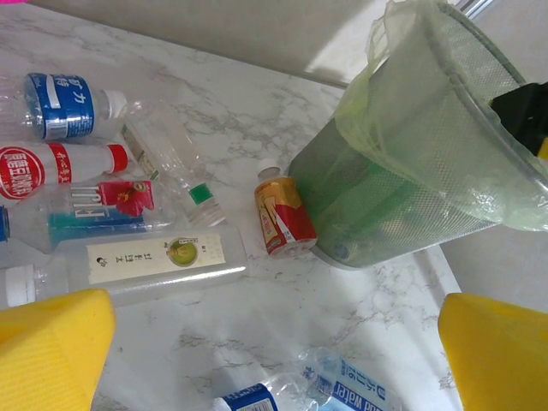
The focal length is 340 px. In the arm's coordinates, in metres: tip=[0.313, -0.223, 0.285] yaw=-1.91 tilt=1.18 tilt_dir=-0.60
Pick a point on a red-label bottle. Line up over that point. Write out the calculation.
Red-label bottle: pixel (43, 162)
Spot straight below the gripper: (106, 382)
Offset right in the picture ≈ -0.108 m
Offset up in the picture ≈ 0.164 m
Picture right, in the arm's axes = (cos(yaw), sin(yaw)) = (cos(-1.91), sin(-1.91)) = (-0.333, -0.943)
Picture up, in the arm's axes = (-sin(yaw), cos(yaw)) = (0.943, -0.333)
Move = offset right · picture right + offset up · picture up = -0.108 · (-0.333, -0.943) + 0.164 · (0.943, -0.333) = (0.191, 0.047) m
New position = tip + move = (0.313, -0.223) + (0.191, 0.047) = (0.504, -0.176) m
Distance to move = √(0.191² + 0.047²) = 0.197 m
Lined up before the move (within 0.02 m)? 0.197 ≥ 0.02, so no
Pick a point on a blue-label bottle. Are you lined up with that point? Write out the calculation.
Blue-label bottle: pixel (60, 105)
Spot straight below the gripper: (106, 382)
Offset right in the picture ≈ -0.115 m
Offset up in the picture ≈ 0.224 m
Picture right, in the arm's axes = (cos(yaw), sin(yaw)) = (cos(-1.91), sin(-1.91)) = (-0.333, -0.943)
Picture up, in the arm's axes = (-sin(yaw), cos(yaw)) = (0.943, -0.333)
Move = offset right · picture right + offset up · picture up = -0.115 · (-0.333, -0.943) + 0.224 · (0.943, -0.333) = (0.250, 0.034) m
New position = tip + move = (0.313, -0.223) + (0.250, 0.034) = (0.563, -0.189) m
Distance to move = √(0.250² + 0.034²) = 0.252 m
Lined up (within 0.02 m)? 0.252 ≥ 0.02, so no
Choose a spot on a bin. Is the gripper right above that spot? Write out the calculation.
Bin: pixel (411, 162)
Spot straight below the gripper: (106, 382)
Offset right in the picture ≈ 0.194 m
Offset up in the picture ≈ 0.192 m
Picture right, in the arm's axes = (cos(yaw), sin(yaw)) = (cos(-1.91), sin(-1.91)) = (-0.333, -0.943)
Picture up, in the arm's axes = (-sin(yaw), cos(yaw)) = (0.943, -0.333)
Move = offset right · picture right + offset up · picture up = 0.194 · (-0.333, -0.943) + 0.192 · (0.943, -0.333) = (0.116, -0.247) m
New position = tip + move = (0.313, -0.223) + (0.116, -0.247) = (0.429, -0.470) m
Distance to move = √(0.116² + (-0.247)²) = 0.273 m
Lined up (within 0.02 m)? 0.273 ≥ 0.02, so no
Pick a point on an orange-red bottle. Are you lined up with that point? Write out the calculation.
Orange-red bottle: pixel (283, 214)
Spot straight below the gripper: (106, 382)
Offset right in the picture ≈ 0.145 m
Offset up in the picture ≈ 0.192 m
Picture right, in the arm's axes = (cos(yaw), sin(yaw)) = (cos(-1.91), sin(-1.91)) = (-0.333, -0.943)
Picture up, in the arm's axes = (-sin(yaw), cos(yaw)) = (0.943, -0.333)
Move = offset right · picture right + offset up · picture up = 0.145 · (-0.333, -0.943) + 0.192 · (0.943, -0.333) = (0.133, -0.201) m
New position = tip + move = (0.313, -0.223) + (0.133, -0.201) = (0.446, -0.424) m
Distance to move = √(0.133² + (-0.201)²) = 0.241 m
Lined up (within 0.02 m)? 0.241 ≥ 0.02, so no
